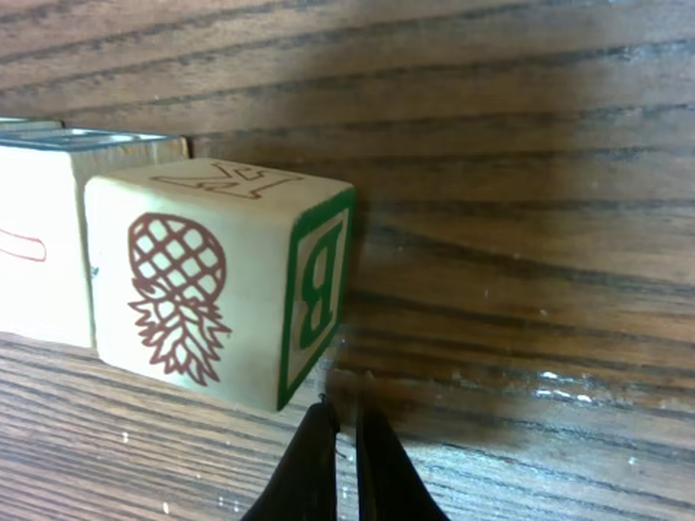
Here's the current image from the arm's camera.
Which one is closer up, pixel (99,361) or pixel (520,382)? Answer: pixel (520,382)
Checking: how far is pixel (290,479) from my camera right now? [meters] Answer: approx. 0.065 metres
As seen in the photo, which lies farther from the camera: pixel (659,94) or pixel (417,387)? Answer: pixel (417,387)
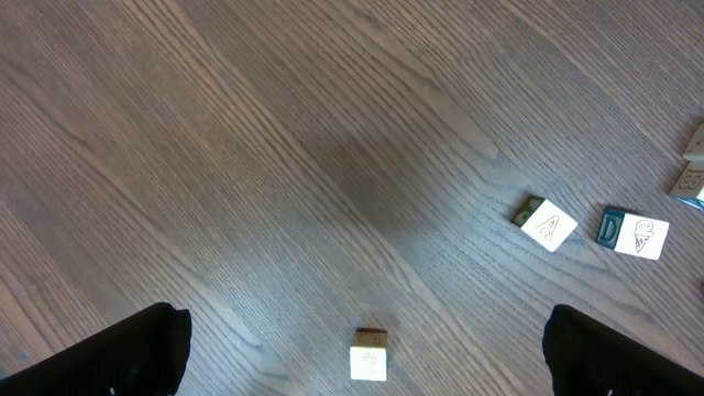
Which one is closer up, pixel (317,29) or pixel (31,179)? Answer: pixel (317,29)
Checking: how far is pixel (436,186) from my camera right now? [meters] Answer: approx. 0.308 metres
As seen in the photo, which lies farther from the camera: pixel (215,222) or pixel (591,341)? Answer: pixel (215,222)
